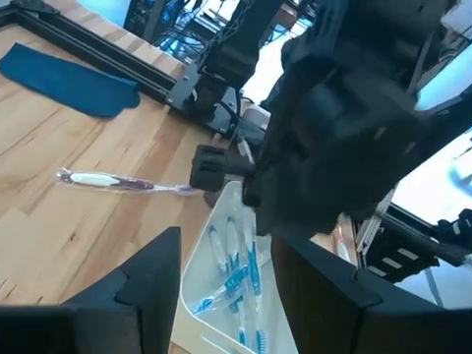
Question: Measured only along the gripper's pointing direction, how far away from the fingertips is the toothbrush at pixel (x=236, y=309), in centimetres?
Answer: Around 20 centimetres to go.

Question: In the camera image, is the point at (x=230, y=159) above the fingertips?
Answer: Yes.

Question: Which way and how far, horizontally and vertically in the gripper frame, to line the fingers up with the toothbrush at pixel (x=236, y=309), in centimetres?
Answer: It's 3 centimetres to the right and 22 centimetres down in the gripper's frame.

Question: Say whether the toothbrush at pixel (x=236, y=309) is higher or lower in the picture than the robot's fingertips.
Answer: In the picture, the toothbrush at pixel (x=236, y=309) appears lower than the robot's fingertips.

